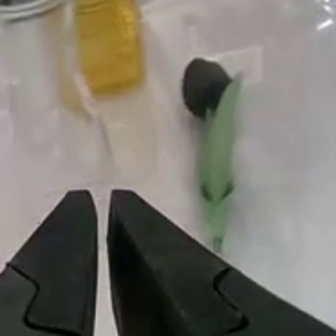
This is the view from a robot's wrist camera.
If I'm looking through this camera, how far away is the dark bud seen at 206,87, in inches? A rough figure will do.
About 15 inches.
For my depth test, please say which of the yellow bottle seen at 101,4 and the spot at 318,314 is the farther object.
The yellow bottle seen at 101,4 is further away.
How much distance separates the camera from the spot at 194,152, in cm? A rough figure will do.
39 centimeters, roughly.
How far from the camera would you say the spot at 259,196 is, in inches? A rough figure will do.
Somewhere near 14 inches.
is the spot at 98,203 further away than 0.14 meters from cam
no
